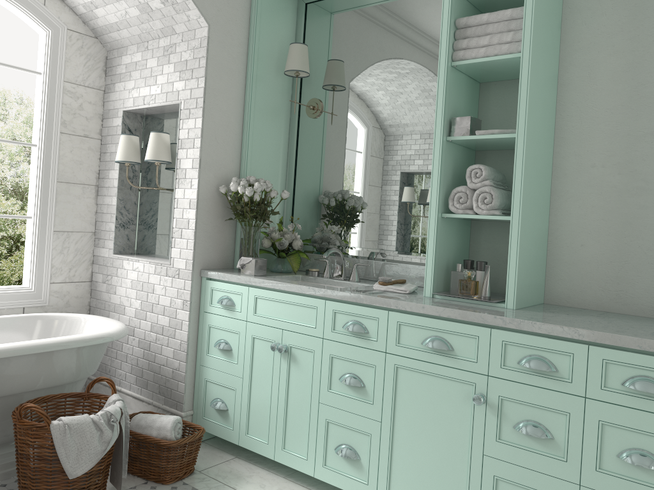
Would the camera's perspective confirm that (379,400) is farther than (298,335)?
No

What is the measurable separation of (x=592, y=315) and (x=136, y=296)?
2963mm

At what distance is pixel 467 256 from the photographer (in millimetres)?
3351

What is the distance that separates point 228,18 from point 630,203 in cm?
272

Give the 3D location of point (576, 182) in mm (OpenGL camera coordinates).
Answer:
(1326, 208, -3009)

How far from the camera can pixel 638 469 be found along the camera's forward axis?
84.5 inches

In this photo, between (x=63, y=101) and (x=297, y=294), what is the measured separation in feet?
7.84

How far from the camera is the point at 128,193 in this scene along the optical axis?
433cm

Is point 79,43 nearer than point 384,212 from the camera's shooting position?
No

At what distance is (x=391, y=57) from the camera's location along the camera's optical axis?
376cm

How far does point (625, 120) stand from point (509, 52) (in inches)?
26.9

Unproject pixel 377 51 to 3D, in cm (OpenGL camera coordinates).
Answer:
(34, 115, -383)

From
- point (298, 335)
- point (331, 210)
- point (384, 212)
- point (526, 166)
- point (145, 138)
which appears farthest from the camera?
point (145, 138)

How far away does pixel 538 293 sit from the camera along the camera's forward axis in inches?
118

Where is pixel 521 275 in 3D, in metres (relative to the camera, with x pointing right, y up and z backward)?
(0.96, -0.27, -2.78)

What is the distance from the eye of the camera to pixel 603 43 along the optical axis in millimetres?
2955

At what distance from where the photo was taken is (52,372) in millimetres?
3182

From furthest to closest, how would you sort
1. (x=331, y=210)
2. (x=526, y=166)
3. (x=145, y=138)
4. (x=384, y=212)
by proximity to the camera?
(x=145, y=138)
(x=331, y=210)
(x=384, y=212)
(x=526, y=166)

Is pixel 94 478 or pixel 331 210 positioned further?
pixel 331 210

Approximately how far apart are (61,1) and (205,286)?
2.38 meters

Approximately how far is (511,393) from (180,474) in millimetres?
1905

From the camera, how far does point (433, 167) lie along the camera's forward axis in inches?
120

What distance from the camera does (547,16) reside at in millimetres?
2907
